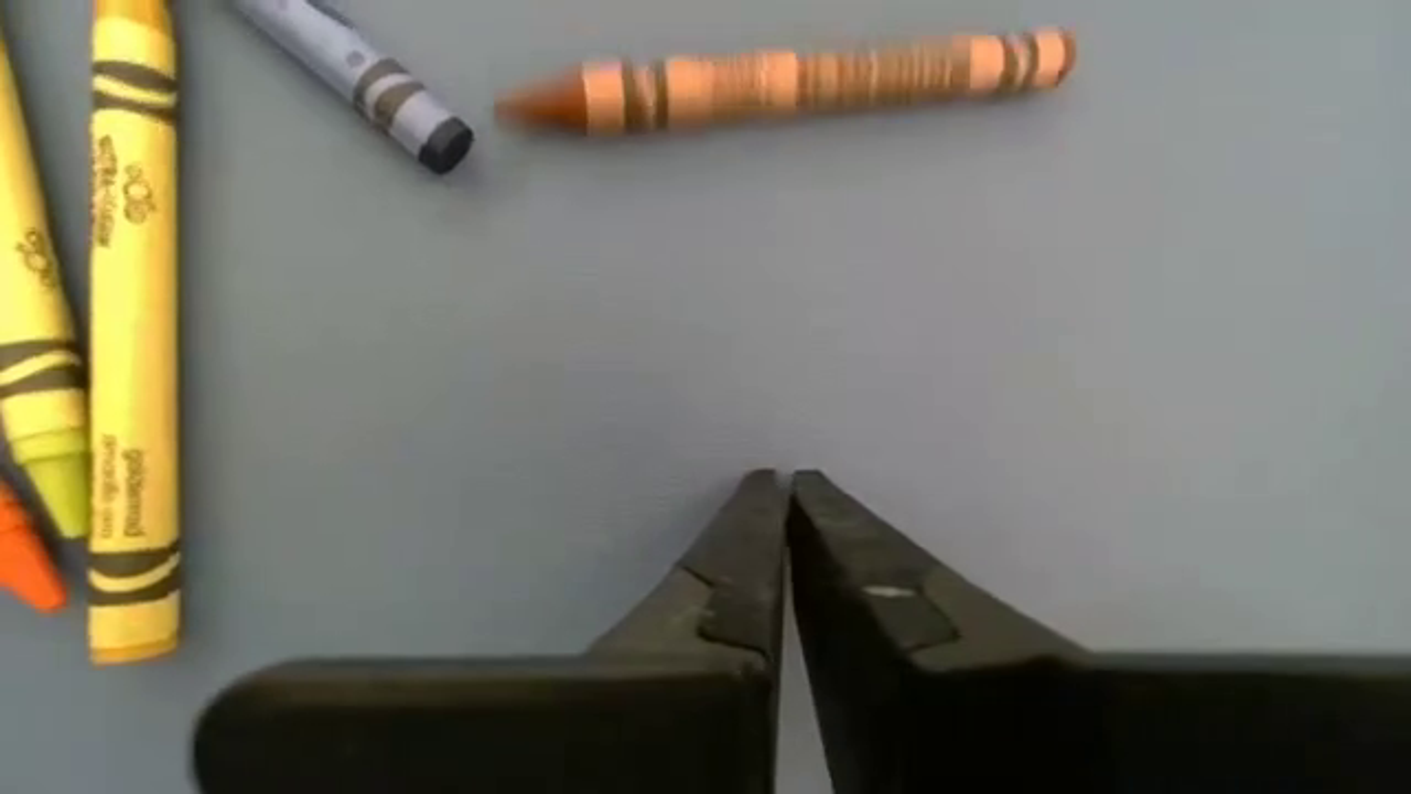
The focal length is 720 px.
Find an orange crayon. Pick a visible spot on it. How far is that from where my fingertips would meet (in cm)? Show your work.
Where the fingertips would meet: at (774, 521), depth ≈ 10.9 cm
Orange crayon: at (794, 82), depth ≈ 10.5 cm
Forward = object depth - fingertip depth = 10.5 - 10.9 = -0.4 cm
Right of the fingertips ≈ 0.3 cm
Down from the fingertips ≈ -6.5 cm
Total distance = sqrt(forward^2 + right^2 + down^2) = sqrt((-0.4)^2 + 0.3^2 + (-6.5)^2) = 6.5 cm
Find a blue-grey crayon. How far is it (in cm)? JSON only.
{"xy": [353, 78], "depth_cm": 9.3}
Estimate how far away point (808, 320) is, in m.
0.107
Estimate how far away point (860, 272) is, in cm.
10.9
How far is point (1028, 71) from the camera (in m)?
0.112
